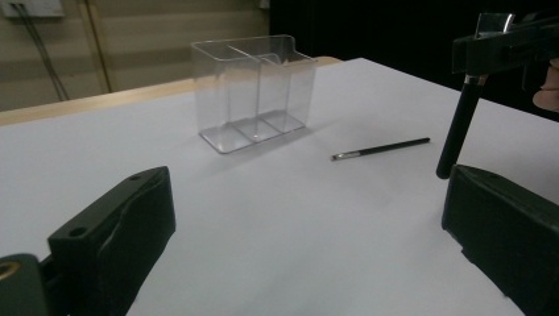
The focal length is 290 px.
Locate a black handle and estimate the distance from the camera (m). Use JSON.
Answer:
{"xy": [458, 132], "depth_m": 0.204}

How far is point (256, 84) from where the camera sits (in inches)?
10.97

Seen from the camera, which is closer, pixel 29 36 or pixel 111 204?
pixel 111 204

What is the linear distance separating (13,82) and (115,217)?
146.5 centimetres

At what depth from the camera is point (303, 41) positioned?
135.7 cm

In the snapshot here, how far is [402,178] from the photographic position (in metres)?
0.298

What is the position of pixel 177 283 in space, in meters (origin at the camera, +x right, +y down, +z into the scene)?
(-0.066, 0.080, 0.182)

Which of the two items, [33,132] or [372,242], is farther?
[33,132]

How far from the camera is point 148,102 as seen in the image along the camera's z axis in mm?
383

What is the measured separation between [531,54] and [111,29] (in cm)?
147.9

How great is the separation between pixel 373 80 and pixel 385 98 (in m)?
0.078

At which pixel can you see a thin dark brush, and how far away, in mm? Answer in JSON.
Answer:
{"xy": [380, 149], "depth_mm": 334}

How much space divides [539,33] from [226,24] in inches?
62.97

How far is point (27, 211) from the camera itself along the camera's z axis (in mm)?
217

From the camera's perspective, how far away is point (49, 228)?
8.12 inches

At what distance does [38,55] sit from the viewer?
43.69 inches

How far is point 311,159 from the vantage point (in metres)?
0.309

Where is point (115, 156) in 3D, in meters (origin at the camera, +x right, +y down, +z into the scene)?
(-0.163, -0.002, 0.283)
